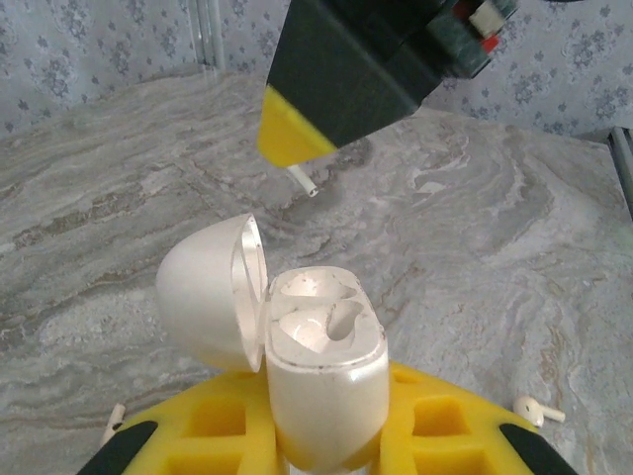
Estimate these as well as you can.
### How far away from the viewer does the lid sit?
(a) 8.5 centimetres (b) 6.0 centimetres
b

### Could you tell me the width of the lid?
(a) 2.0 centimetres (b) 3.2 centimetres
a

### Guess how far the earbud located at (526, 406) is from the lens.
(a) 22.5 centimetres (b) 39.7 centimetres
a

